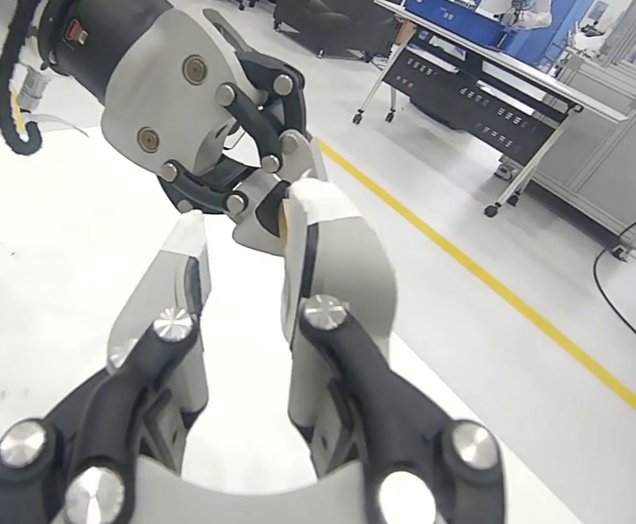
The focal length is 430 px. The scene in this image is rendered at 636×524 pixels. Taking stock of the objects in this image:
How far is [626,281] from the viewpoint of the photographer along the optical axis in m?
2.655

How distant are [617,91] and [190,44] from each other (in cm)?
300.6

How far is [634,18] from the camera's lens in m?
2.324

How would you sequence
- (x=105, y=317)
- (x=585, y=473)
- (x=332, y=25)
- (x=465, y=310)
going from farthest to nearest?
(x=332, y=25) > (x=465, y=310) > (x=585, y=473) > (x=105, y=317)

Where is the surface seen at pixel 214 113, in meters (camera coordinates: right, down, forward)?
(-0.041, -0.062, 0.165)

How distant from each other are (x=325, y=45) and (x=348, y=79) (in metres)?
0.483

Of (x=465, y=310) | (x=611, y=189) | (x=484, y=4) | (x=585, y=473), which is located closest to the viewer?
(x=585, y=473)

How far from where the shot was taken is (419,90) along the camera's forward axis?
8.604ft

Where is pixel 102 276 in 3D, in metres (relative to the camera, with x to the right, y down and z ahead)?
(-0.228, 0.017, 0.425)

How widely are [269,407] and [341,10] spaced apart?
4017mm

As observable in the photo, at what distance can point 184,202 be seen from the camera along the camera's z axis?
19.4 centimetres

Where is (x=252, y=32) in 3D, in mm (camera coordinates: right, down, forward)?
(-566, -2199, 3741)

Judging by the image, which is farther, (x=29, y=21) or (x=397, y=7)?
(x=397, y=7)

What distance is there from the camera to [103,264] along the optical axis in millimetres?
436

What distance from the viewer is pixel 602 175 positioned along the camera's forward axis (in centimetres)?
272.1

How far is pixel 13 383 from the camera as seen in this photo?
317 mm

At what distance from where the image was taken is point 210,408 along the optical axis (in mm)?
380

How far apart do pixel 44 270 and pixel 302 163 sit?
358 millimetres

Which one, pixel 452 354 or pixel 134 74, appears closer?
pixel 134 74

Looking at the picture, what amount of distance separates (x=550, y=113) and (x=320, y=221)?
8.714ft

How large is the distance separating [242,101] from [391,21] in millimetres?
4566

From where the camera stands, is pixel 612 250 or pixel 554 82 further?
pixel 612 250

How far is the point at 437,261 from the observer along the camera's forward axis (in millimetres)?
2030
